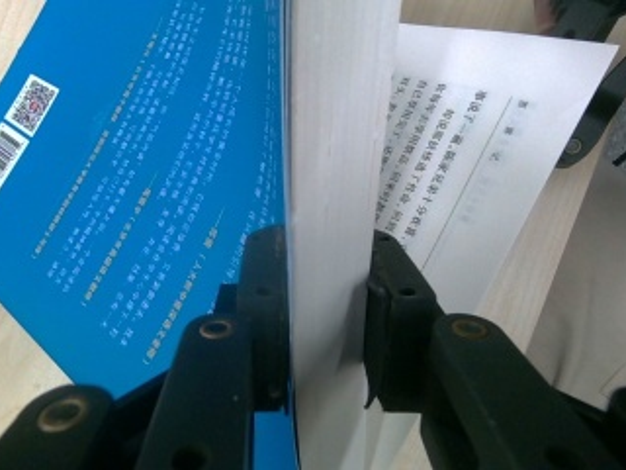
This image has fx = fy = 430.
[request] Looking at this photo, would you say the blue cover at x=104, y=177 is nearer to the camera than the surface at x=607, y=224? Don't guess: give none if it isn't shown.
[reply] yes
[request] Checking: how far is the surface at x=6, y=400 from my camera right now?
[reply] ~21.3 centimeters
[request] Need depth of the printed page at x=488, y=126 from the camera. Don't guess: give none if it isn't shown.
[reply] ~14.4 centimeters
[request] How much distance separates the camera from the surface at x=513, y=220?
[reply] ~13.8 centimeters
